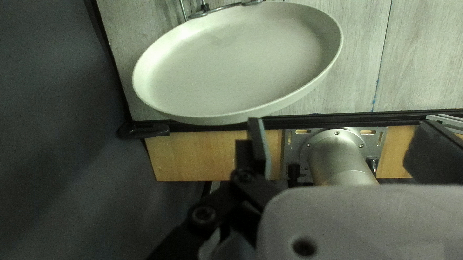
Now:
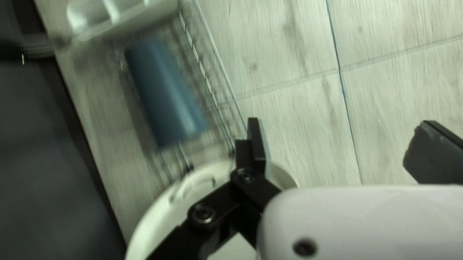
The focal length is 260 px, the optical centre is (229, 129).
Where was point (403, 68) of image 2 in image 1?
out of view
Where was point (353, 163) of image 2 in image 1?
[381, 33]
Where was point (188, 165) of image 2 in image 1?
[204, 4]
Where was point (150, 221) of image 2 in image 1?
[158, 50]
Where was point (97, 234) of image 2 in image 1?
[93, 70]
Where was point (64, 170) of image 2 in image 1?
out of view
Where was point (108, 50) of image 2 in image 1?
out of view
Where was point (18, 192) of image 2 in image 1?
out of view
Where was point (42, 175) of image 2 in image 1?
out of view
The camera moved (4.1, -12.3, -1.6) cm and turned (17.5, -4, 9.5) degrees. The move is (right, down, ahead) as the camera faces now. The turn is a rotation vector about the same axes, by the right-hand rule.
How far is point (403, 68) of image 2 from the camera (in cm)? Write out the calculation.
Same point in image 1: out of view, so can't triangulate
Depth by eye ≈ 40.2 cm
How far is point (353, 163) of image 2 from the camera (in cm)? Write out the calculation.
Same point in image 1: (381, 33)
Lens distortion: small
Corrected for the turn = (381, 33) rotated by (-17.5, 4, -9.5) degrees = (382, 90)
Disparity in y = 90 − 163 = -73 px
Pixels from centre = 90 − 129 = -39 px
Depth = (focal length × move down − pixels from centre × move ahead) / disparity = (260 × (-12.3) − (-39) × (-1.6)) / (-73) = (-3198 − 62.4) / (-73) = -3260.4 / (-73) = 44.7 cm
